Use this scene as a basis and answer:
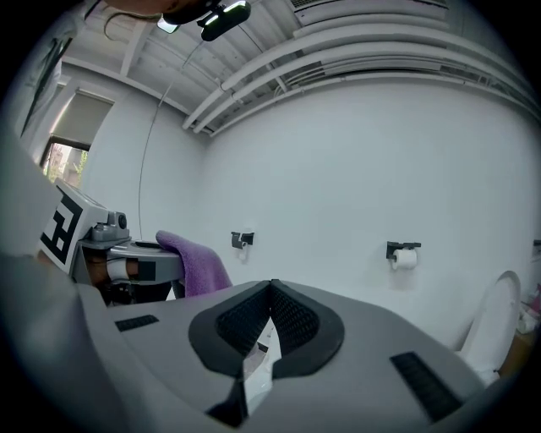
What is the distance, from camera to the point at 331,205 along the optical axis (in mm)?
747

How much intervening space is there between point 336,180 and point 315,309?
84.0 cm

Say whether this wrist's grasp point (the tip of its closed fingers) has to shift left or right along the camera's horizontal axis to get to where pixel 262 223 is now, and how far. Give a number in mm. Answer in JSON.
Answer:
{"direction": "left", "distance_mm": 67}

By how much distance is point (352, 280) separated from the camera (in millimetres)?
625

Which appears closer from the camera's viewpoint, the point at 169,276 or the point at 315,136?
the point at 169,276

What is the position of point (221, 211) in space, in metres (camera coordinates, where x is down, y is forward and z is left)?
(-0.069, 1.308, 0.532)

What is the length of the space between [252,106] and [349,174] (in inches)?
62.40

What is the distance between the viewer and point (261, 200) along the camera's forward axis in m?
1.040

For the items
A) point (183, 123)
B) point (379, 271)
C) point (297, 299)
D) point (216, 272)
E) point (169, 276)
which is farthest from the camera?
point (183, 123)

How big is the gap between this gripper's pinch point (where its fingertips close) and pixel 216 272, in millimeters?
70

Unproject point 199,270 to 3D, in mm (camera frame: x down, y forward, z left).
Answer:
(53, 116, 74)

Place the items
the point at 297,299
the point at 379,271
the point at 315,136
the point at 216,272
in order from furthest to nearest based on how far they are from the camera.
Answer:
the point at 315,136 > the point at 379,271 > the point at 216,272 > the point at 297,299

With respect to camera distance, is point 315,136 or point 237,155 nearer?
point 315,136

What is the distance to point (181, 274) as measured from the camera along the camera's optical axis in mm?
111

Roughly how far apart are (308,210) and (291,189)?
0.205 metres

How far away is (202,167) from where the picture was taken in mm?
1732

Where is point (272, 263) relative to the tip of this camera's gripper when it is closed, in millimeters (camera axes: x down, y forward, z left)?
(282, 810, -13)

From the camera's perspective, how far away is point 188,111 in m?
1.263

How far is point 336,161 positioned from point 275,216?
1.864 feet

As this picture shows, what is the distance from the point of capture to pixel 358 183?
0.671 meters

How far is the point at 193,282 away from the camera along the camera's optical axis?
0.106 m

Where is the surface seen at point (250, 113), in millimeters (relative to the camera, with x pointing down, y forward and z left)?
(-1307, 1322, 264)

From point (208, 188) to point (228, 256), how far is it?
36.73 inches

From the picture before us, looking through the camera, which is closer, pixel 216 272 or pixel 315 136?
pixel 216 272

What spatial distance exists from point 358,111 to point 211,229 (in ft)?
5.833

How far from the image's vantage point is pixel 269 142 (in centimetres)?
108.5

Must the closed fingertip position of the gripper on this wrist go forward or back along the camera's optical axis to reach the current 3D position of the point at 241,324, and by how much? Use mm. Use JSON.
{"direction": "back", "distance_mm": 40}
